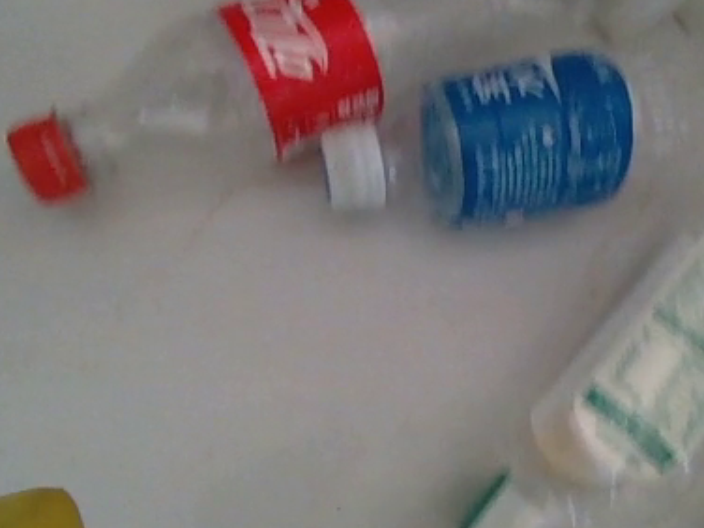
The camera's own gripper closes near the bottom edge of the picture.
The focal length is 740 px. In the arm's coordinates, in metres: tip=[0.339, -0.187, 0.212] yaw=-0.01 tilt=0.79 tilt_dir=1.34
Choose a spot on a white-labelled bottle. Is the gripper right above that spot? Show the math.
White-labelled bottle: at (628, 425)
Spot straight below the gripper: (344, 505)
Error right in the image ≈ 0.086 m
Error up in the image ≈ 0.024 m
Image right, in the arm's axes = (cos(yaw), sin(yaw)) = (cos(-0.01), sin(-0.01)) = (1.000, -0.010)
Image up, in the arm's axes = (-sin(yaw), cos(yaw)) = (0.010, 1.000)
Move = error right · image right + error up · image up = 0.086 · (1.000, -0.010) + 0.024 · (0.010, 1.000) = (0.086, 0.023) m
New position = tip + move = (0.339, -0.187) + (0.086, 0.023) = (0.425, -0.164) m
Distance to move = √(0.086² + 0.023²) = 0.089 m
Lined up (within 0.02 m)? 0.089 ≥ 0.02, so no
